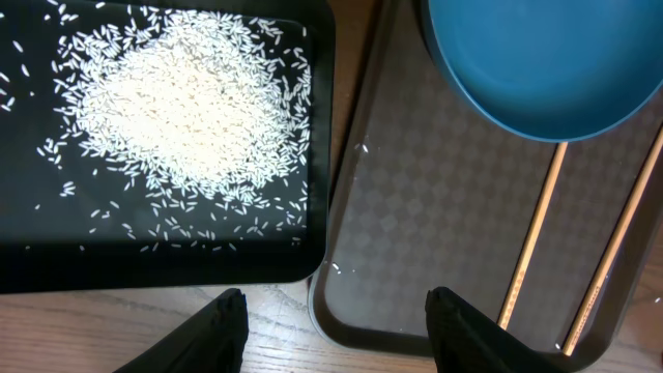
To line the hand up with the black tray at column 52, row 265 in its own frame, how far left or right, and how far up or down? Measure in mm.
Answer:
190 mm left, 74 mm down.
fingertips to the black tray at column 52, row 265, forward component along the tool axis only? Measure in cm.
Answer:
~10.7 cm.
